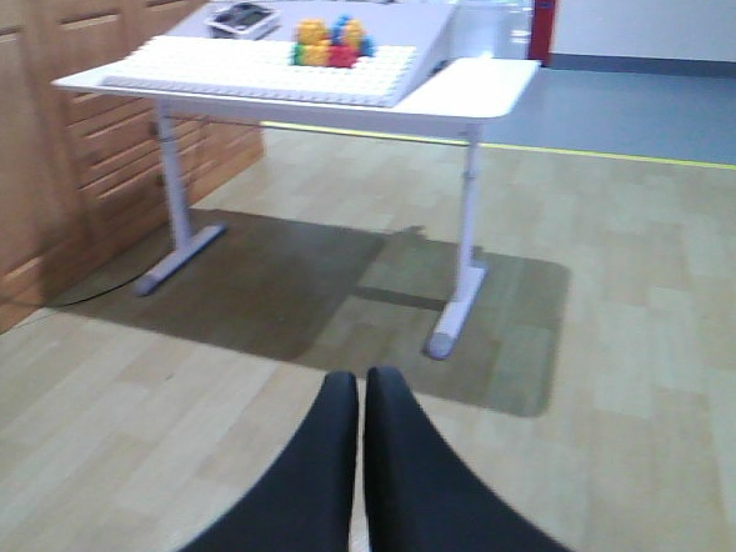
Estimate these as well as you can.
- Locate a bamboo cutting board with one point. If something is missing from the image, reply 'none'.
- none
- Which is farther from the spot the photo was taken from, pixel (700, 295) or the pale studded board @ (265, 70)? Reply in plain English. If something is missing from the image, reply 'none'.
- Between pixel (700, 295) and the pale studded board @ (265, 70), the object deeper in the scene is pixel (700, 295).
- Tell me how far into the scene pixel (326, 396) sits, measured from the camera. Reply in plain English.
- From the lens, pixel (326, 396) is about 0.10 m away.
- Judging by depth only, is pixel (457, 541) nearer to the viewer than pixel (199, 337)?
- Yes
